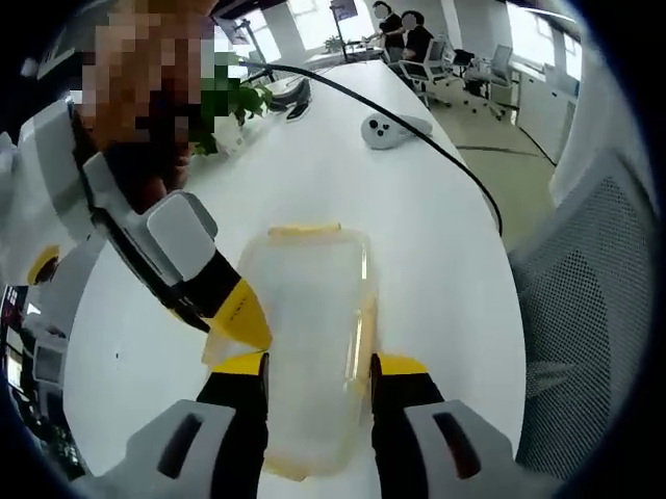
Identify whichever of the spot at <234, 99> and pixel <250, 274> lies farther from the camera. spot at <234, 99>
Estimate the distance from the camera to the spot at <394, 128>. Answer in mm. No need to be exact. 321
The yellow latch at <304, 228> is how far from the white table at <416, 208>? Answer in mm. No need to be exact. 146
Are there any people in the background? Yes, there are.
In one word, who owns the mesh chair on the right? Unknown
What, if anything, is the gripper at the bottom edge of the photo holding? It doesn't appear to be gripping anything, though its yellow-tipped jaws are over the clear plastic container.
